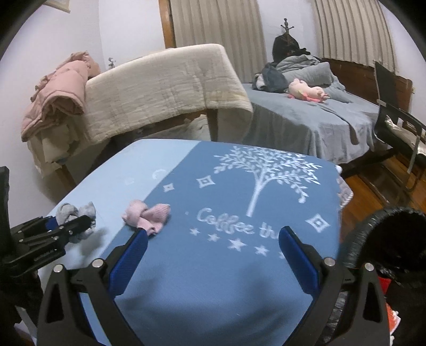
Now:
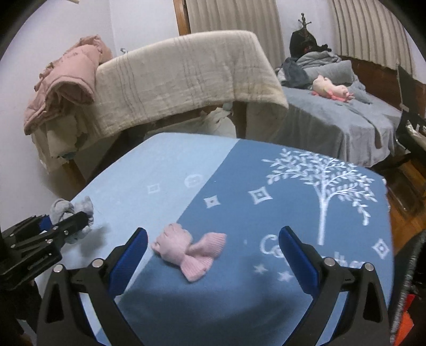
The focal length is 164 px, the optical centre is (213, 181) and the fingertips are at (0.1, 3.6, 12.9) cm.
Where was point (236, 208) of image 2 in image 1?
[185, 191]
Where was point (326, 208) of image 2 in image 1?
[261, 190]
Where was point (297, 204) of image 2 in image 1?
[234, 186]
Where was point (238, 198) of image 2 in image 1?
[188, 184]
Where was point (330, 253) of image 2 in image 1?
[257, 223]
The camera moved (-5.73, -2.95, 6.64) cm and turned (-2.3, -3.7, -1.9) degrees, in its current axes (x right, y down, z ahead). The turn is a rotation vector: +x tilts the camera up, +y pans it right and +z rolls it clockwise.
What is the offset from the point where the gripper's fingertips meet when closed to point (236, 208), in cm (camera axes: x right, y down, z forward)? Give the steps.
In image 1: (185, 191)
Lens distortion: small
Without the rotation = (185, 191) rotated by (2.3, 3.7, 1.9) degrees = (196, 184)
Disparity in x = 196 - 236 = -40 px
Pixels from centre = 196 - 213 = -17 px
Depth = (focal length × move right - pixels from centre × move ahead) / disparity = (164 × (-5.73) - (-17) × 6.64) / (-40) = (-939.72 - (-112.88)) / (-40) = -826.84 / (-40) = 20.7 cm
Right of the camera = (x - centre x) × depth / focal length = (236 - 213) × 20.7 / 164 = 2.9 cm
Down from the camera = (y - centre y) × depth / focal length = (208 - 181) × 20.7 / 164 = 3.4 cm
Offset = (right, down, depth) - fingertips = (2.9, 3.4, 20.7) - (0.1, 3.6, 12.9) = (2.8, -0.2, 7.8) cm
Between the fingers? no
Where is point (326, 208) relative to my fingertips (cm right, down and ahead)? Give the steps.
In image 1: (261, 190)
Lens distortion: too large to triangulate
Estimated depth ≈ 17.1 cm
Right of the camera ≈ 14.5 cm
Down from the camera ≈ 3.5 cm
Offset = (right, down, depth) - fingertips = (14.5, 3.5, 17.1) - (0.1, 3.6, 12.9) = (14.4, -0.1, 4.2) cm
Between the fingers? no
